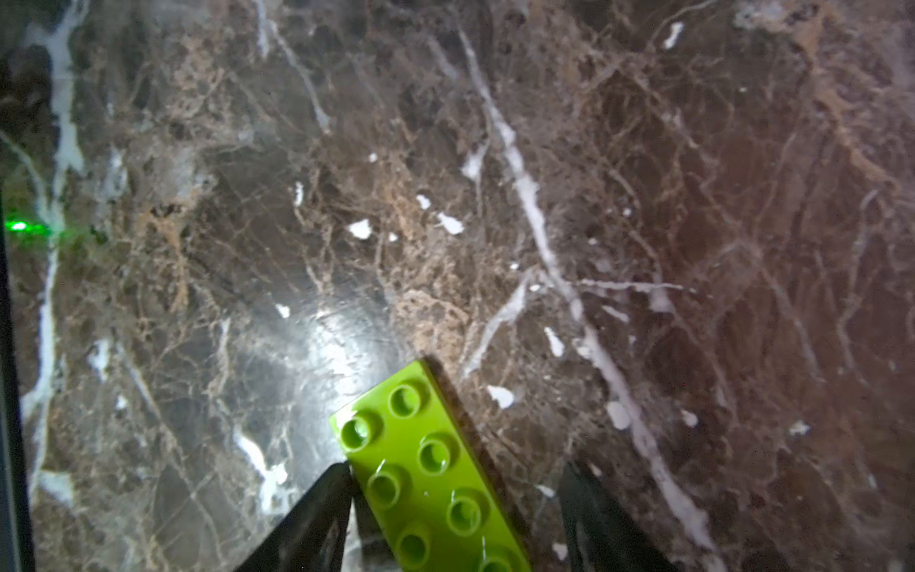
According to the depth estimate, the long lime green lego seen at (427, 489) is 9 cm from the camera.
